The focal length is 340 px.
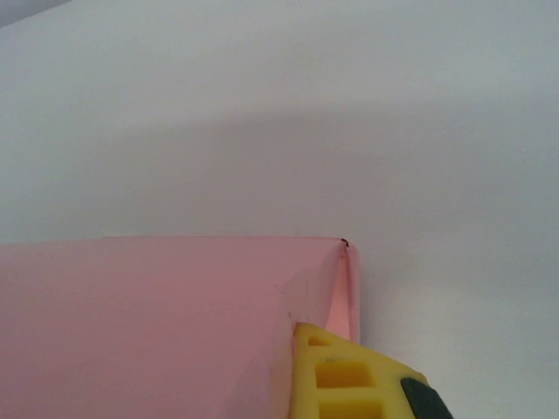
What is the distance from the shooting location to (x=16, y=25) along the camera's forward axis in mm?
473

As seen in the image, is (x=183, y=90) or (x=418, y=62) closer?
(x=418, y=62)

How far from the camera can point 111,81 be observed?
1.156ft

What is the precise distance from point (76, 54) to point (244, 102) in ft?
0.844

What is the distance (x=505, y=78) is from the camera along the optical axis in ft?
0.682

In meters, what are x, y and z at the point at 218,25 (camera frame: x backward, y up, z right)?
(-0.319, 0.172, -0.059)

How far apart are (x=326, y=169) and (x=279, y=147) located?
0.138ft

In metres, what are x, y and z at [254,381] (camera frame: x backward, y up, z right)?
(-0.065, -0.033, -0.005)

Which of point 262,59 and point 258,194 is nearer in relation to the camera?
point 258,194

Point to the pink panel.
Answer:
(158,324)

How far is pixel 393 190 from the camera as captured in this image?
8.33 inches

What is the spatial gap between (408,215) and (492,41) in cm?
12.8

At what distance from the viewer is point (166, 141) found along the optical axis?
0.971 feet

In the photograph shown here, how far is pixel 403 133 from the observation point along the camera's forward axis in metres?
0.220

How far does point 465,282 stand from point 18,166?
0.433 m

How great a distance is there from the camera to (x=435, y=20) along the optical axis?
0.238 meters

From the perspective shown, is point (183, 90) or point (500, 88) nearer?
point (500, 88)

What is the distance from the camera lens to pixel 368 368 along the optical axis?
6.8 cm
